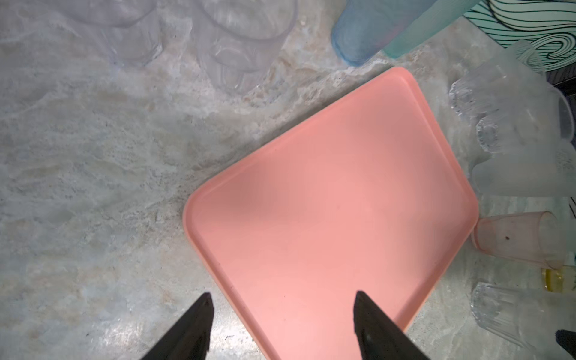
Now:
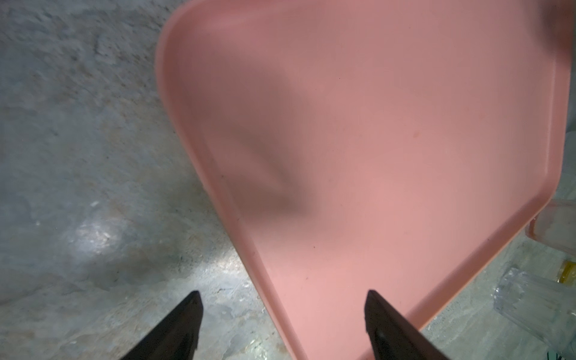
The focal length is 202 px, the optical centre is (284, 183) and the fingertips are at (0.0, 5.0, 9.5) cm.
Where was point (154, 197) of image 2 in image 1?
[184, 284]
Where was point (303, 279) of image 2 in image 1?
[281, 320]
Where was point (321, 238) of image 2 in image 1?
[288, 289]
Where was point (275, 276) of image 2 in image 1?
[261, 321]
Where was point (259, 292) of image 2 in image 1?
[251, 335]
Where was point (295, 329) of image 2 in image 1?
[282, 358]
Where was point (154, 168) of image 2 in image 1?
[184, 267]
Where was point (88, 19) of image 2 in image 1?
[153, 207]
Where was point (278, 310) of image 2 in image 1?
[267, 345]
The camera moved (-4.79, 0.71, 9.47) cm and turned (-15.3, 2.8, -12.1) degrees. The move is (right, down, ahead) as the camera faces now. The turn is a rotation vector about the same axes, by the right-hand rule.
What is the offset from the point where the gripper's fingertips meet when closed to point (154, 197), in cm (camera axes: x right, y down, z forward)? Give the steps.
In image 1: (184, 284)
Lens distortion: small, but non-square pixels can throw off triangulation
Depth by eye ≈ 9.9 cm
Right of the camera = (x - centre x) × depth / focal length = (154 - 284) × 9.9 / 202 = -6.4 cm
Down from the camera = (y - centre y) × depth / focal length = (197 - 183) × 9.9 / 202 = 0.7 cm
Offset = (right, down, depth) - fingertips = (-6.4, 0.7, 9.9) - (0.0, 5.0, 9.5) = (-6.4, -4.3, 0.4) cm
Between the fingers? no
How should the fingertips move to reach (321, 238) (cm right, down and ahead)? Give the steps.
In image 1: (288, 289)
Lens distortion: small
Corrected for the turn = (288, 289) rotated by (15.3, -2.8, 12.1) degrees = (263, 226)
Shift in x = 263 - 321 = -58 px
Pixels from centre = 263 - 284 = -21 px
Depth = (focal length × move right - pixels from centre × move ahead) / shift = (202 × (-4.79) - (-21) × 9.47) / (-58) = (-967.58 - (-198.87)) / (-58) = -768.71 / (-58) = 13.3 cm
Right of the camera ≈ 2.4 cm
Down from the camera ≈ 3.4 cm
Offset = (right, down, depth) - fingertips = (2.4, 3.4, 13.3) - (0.0, 5.0, 9.5) = (2.4, -1.6, 3.8) cm
Between the fingers? no
